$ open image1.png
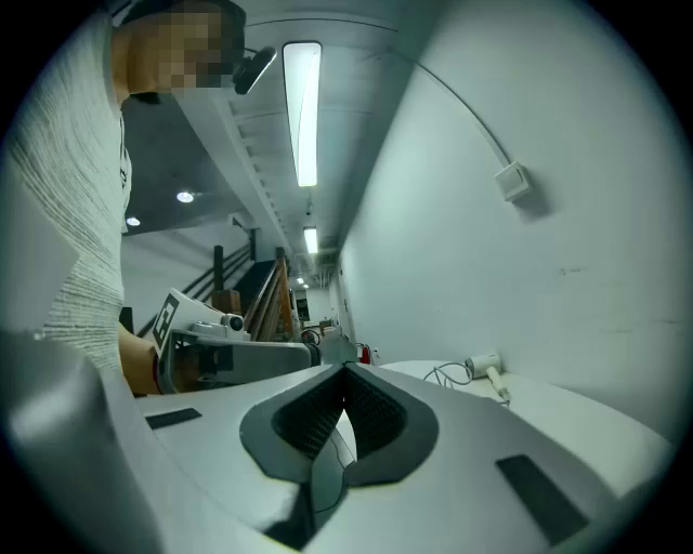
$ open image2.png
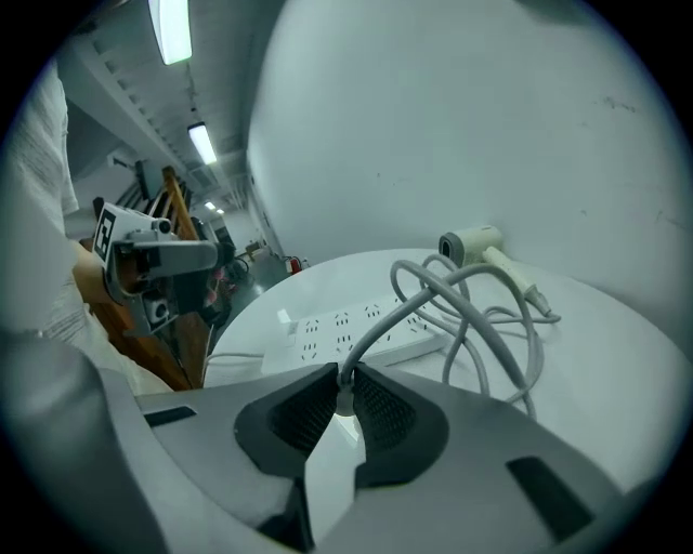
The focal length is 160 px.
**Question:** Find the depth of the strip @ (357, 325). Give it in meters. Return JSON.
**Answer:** {"answer_m": 0.2}

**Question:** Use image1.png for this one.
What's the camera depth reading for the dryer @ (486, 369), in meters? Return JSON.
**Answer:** {"answer_m": 0.4}

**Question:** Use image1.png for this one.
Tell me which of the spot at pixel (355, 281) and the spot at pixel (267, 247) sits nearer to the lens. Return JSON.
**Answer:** {"answer": "spot at pixel (355, 281)"}

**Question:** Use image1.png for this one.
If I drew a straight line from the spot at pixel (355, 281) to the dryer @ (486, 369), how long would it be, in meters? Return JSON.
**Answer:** {"answer_m": 2.1}

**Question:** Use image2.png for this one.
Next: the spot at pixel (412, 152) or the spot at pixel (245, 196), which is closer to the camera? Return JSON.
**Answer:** {"answer": "spot at pixel (412, 152)"}

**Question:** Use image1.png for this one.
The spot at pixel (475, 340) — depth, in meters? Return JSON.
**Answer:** {"answer_m": 0.5}

